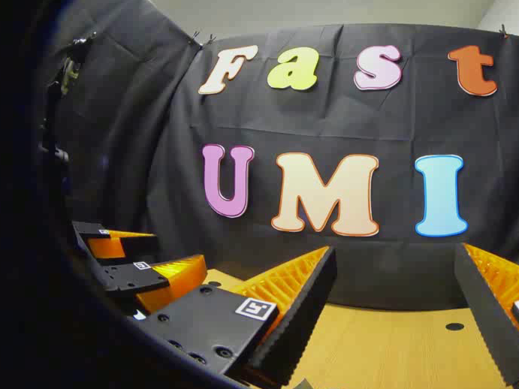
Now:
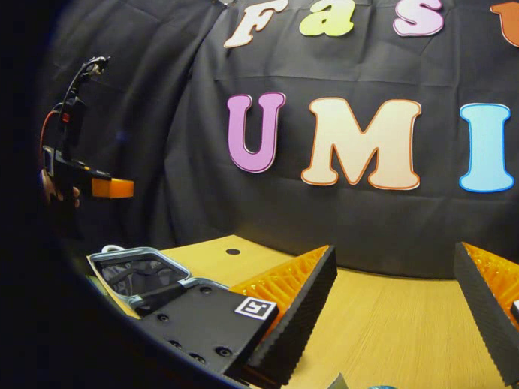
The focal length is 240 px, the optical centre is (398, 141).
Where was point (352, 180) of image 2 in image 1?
[317, 228]
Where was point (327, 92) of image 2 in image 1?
[292, 147]
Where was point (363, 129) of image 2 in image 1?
[325, 182]
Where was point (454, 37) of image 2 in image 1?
[411, 89]
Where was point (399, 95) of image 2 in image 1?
[358, 150]
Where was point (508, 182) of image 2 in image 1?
[462, 226]
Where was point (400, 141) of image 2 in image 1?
[359, 193]
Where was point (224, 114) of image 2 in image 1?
[199, 161]
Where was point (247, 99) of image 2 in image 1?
[220, 150]
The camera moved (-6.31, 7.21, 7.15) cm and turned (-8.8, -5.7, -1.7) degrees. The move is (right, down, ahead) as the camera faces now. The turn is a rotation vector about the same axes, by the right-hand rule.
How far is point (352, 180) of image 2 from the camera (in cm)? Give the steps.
In image 1: (317, 228)
Lens distortion: too large to triangulate
Depth ≈ 74.1 cm
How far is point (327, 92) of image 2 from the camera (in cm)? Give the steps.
In image 1: (292, 147)
Lens distortion: too large to triangulate
Depth ≈ 79.8 cm
